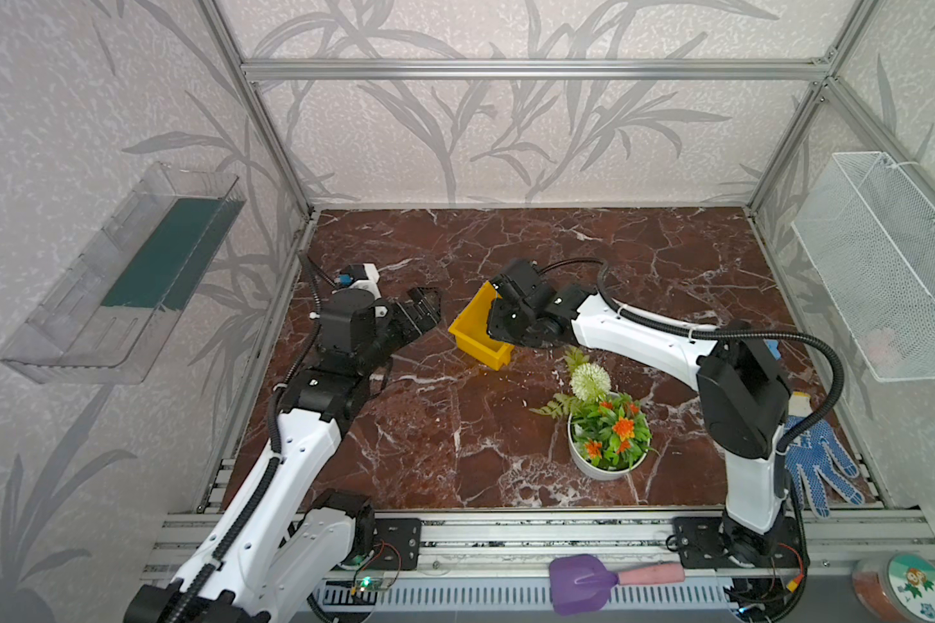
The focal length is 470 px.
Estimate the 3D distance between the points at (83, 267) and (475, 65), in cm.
72.9
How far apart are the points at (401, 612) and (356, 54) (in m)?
0.98
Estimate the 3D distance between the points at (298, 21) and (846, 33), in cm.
105.0
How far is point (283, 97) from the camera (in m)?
1.03
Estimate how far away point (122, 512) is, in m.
0.70
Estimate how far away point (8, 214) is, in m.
0.54
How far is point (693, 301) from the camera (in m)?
1.06
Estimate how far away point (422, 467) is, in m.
0.83
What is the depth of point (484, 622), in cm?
69.3
